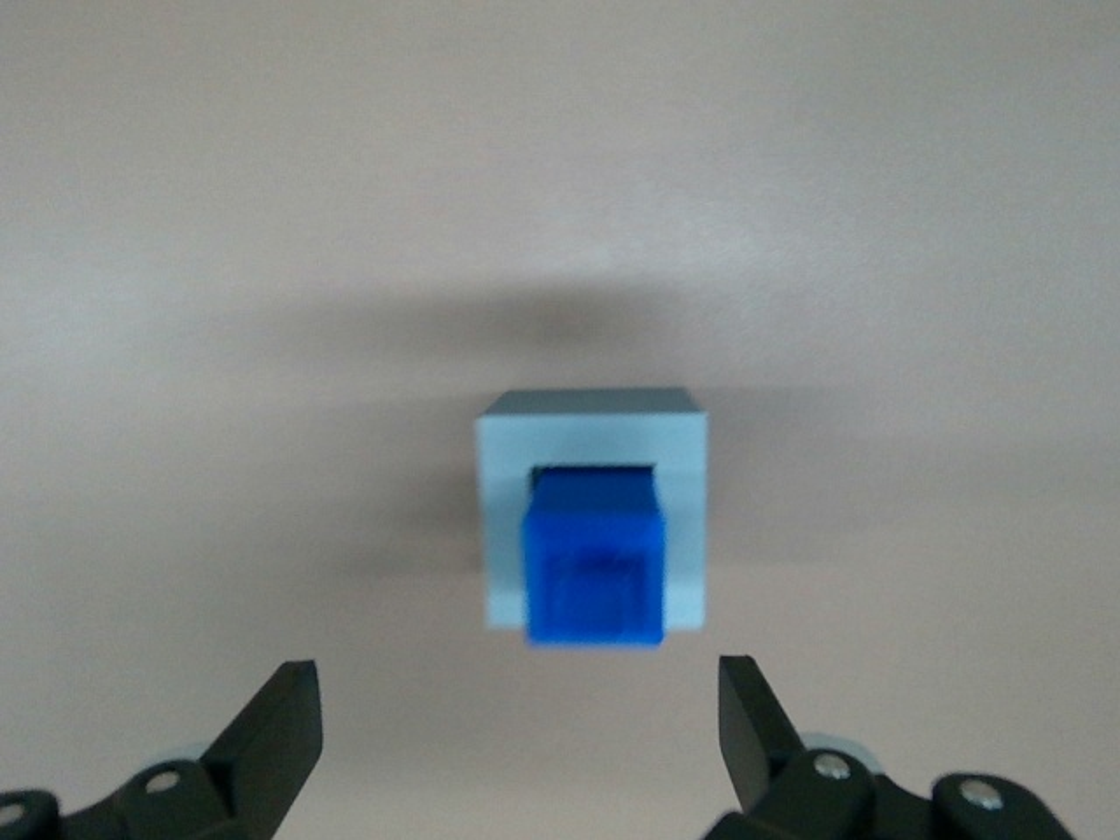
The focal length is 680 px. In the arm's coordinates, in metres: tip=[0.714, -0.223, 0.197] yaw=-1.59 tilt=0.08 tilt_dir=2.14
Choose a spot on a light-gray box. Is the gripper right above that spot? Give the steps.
Light-gray box: at (595, 440)
Going straight down, the gripper lands at: (552, 549)
Gap right in the image ≈ 0.013 m
Gap up in the image ≈ 0.025 m
Image right, in the arm's axes = (cos(yaw), sin(yaw)) = (cos(-1.59), sin(-1.59)) = (-0.019, -1.000)
Image up, in the arm's axes = (-sin(yaw), cos(yaw)) = (1.000, -0.019)
Move = gap right × image right + gap up × image up = 0.013 × (-0.019, -1.000) + 0.025 × (1.000, -0.019) = (0.025, -0.013) m
New position = tip + move = (0.714, -0.223) + (0.025, -0.013) = (0.739, -0.236) m
Length of the move = √(0.025² + (-0.013)²) = 0.028 m
Lined up (within 0.02 m)? 0.028 ≥ 0.02, so no
